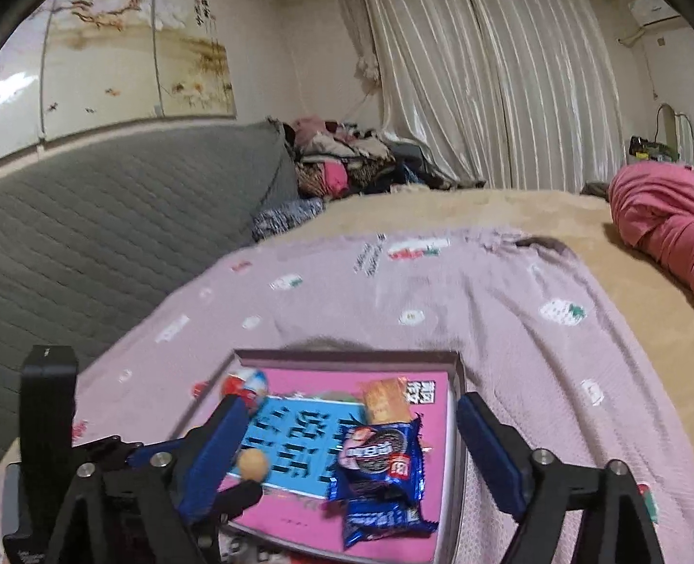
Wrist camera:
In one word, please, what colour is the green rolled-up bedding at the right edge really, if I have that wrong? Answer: Pink
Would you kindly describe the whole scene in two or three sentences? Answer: A bedroom is seen from behind a pair of gripper fingers, with a tray of small packets and round items resting on a patterned cloth on a bed. A heap of clothes lies at the far side of the bed, next to a grey quilted headboard. Light curtains hang at the back, and a decorative picture is on the left wall.
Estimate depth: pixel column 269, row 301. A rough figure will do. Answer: The distance between the lens and pixel column 269, row 301 is 55 cm.
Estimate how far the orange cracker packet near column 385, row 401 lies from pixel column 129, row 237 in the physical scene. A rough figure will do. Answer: From pixel column 129, row 237 to the orange cracker packet near column 385, row 401 it is 83 cm.
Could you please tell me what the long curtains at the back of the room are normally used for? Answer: They are normally used to cover a window, blocking light and giving privacy.
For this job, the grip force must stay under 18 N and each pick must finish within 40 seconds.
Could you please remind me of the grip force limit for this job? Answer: Under 18 N
